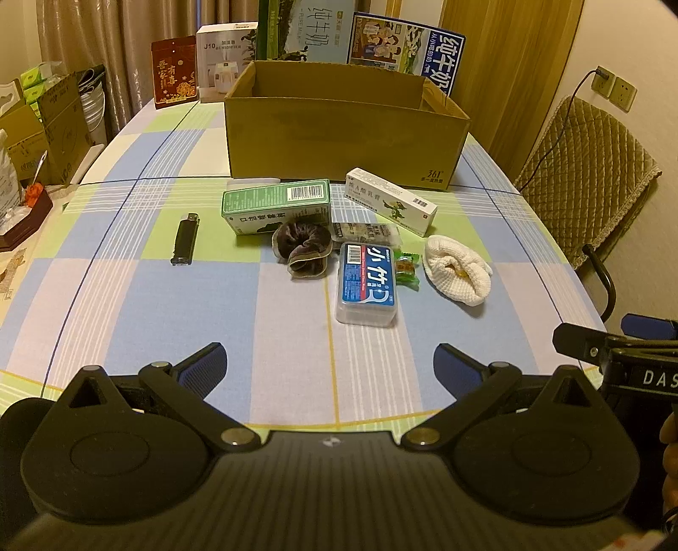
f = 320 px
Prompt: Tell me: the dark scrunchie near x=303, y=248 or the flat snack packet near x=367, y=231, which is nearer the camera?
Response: the dark scrunchie

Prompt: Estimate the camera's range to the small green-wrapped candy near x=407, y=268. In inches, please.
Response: roughly 13.0in

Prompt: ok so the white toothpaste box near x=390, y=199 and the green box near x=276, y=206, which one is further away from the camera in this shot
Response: the white toothpaste box

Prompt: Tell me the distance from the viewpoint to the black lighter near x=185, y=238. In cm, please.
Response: roughly 33.7cm

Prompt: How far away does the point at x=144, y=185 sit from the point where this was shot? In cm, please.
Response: roughly 41.0cm

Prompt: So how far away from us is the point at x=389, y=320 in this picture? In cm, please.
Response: roughly 28.8cm

